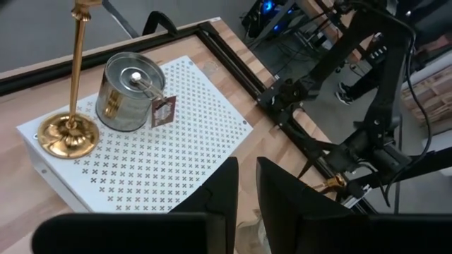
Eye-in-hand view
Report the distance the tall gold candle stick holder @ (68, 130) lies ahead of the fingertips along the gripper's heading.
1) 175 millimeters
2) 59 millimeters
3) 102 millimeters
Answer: 1
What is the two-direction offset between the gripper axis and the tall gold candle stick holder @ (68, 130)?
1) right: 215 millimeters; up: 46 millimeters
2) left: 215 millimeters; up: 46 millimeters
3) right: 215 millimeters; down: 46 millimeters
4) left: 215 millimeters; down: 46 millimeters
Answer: 4
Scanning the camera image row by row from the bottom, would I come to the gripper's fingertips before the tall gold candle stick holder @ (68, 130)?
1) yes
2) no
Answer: 1
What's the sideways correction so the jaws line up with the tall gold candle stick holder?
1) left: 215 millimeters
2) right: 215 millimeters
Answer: 1
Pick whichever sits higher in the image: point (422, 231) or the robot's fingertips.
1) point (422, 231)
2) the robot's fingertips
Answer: 2
